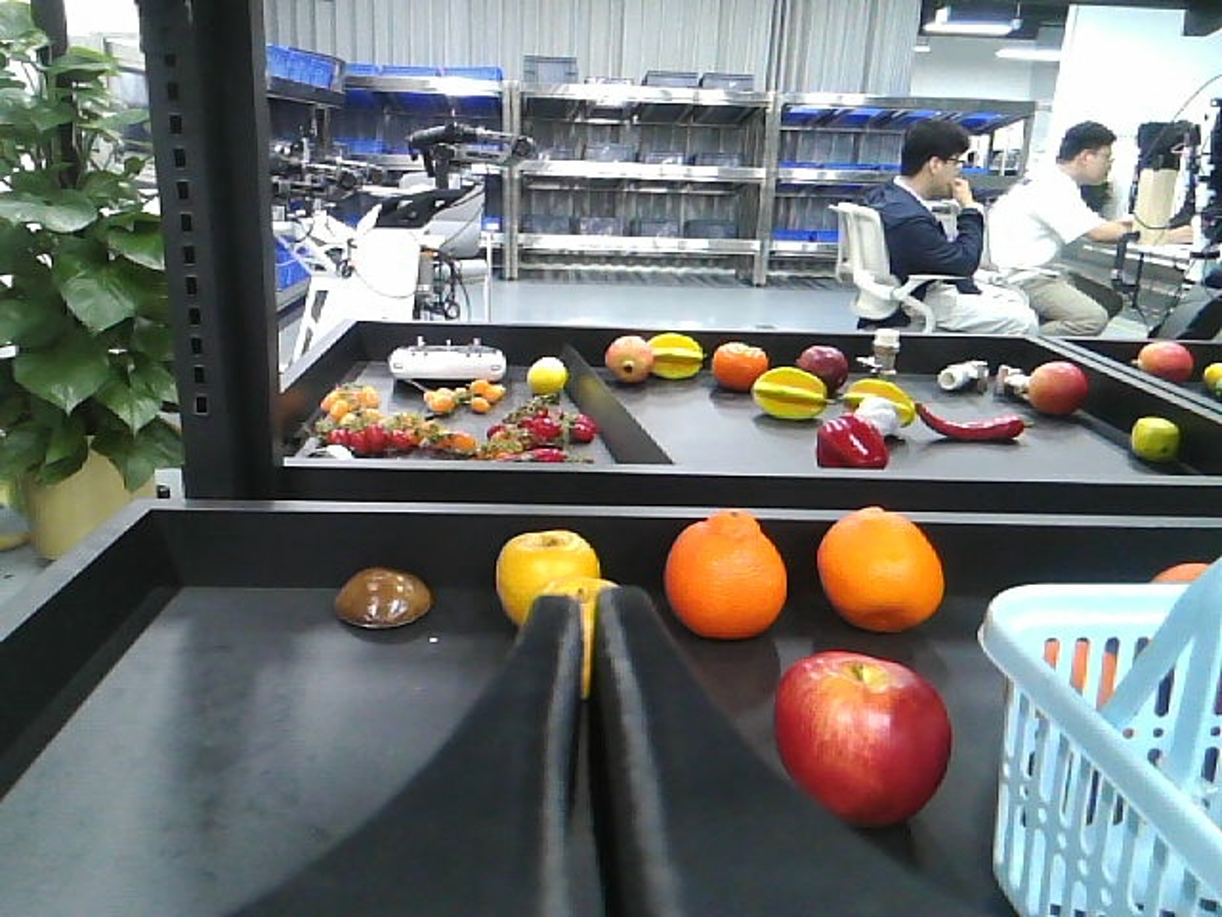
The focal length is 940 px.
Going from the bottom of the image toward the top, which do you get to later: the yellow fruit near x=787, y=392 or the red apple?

the yellow fruit

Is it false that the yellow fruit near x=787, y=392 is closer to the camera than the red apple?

yes

